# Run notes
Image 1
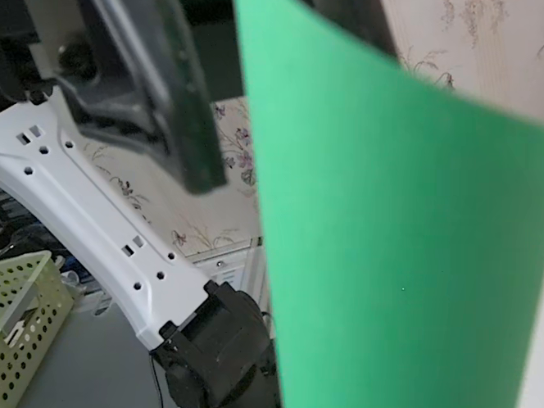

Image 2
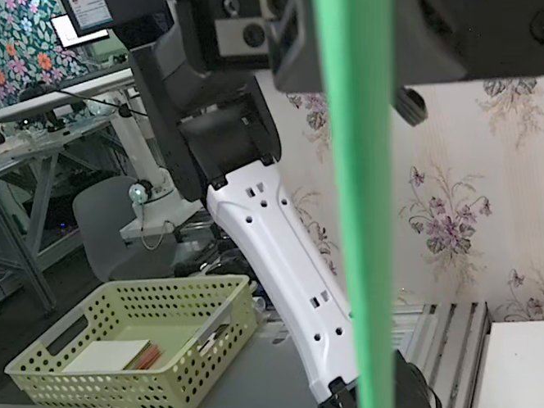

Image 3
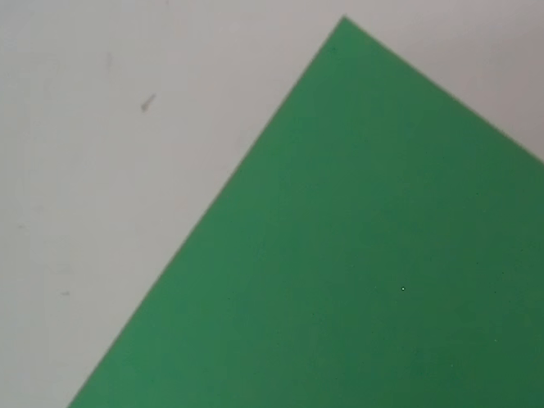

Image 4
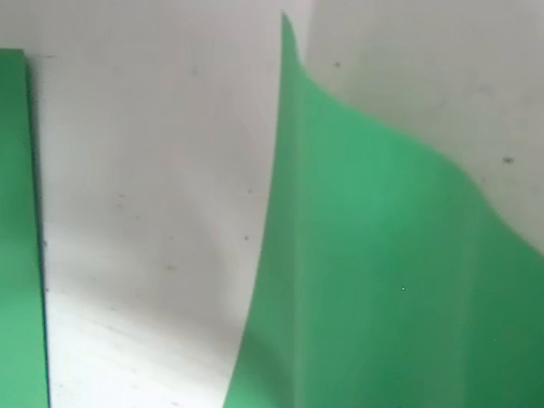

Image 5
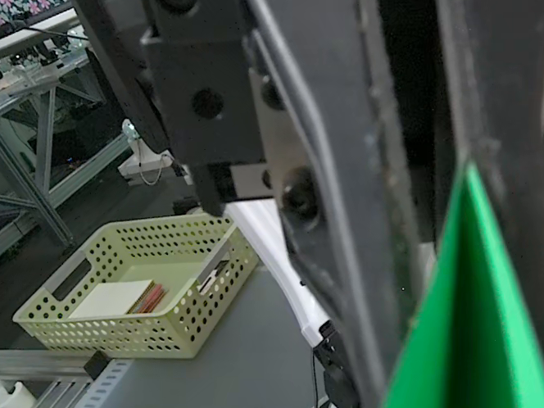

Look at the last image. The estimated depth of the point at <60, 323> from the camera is 820 mm.
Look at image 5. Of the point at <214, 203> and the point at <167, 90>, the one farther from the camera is the point at <214, 203>.
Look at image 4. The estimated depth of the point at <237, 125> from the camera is 117 mm.
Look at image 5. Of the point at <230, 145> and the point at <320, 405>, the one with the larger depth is the point at <320, 405>.
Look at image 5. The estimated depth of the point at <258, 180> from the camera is 135 mm.
